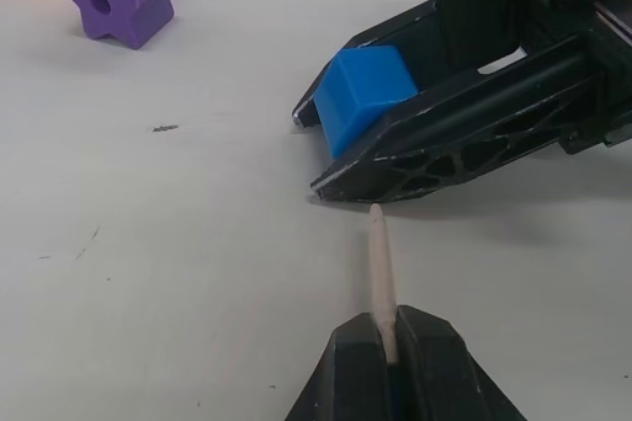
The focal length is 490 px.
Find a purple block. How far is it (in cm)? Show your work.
Position in the image: (129, 14)
Endpoints: (81, 17), (171, 17)
Size in the image = 171 − 81 = 90 px
Physical size ≈ 3.3 cm
Distance from the camera = focal length × physical size ÷ size in the image = 490 × 3.3 ÷ 90 = 18.0 cm
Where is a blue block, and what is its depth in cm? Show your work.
Position in the image: (368, 79)
Endpoints: (320, 118), (400, 55)
Size in the image = √((400 − 320)² + (118 − 55)²) = 102 px
Physical size ≈ 2.8 cm
Distance from the camera = focal length × physical size ÷ size in the image = 490 × 2.8 ÷ 102 = 13.5 cm
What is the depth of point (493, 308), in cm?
12.2
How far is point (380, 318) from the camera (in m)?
0.103
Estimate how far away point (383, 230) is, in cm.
12.7
